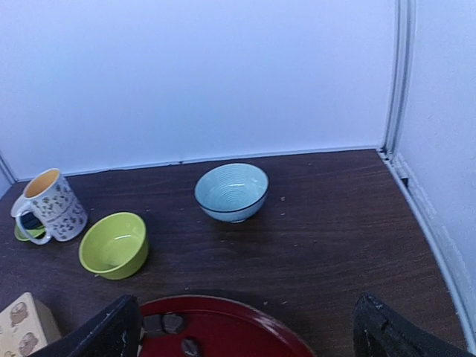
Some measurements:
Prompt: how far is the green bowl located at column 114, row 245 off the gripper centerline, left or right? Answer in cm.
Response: About 21.0 cm left, I think.

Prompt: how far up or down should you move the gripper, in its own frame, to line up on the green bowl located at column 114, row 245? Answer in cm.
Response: Move the gripper 16.3 cm down.

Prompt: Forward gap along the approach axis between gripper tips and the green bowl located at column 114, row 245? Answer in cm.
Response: About 22.8 cm.

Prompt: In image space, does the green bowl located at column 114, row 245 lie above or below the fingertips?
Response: In the camera image, the green bowl located at column 114, row 245 is above the fingertips.

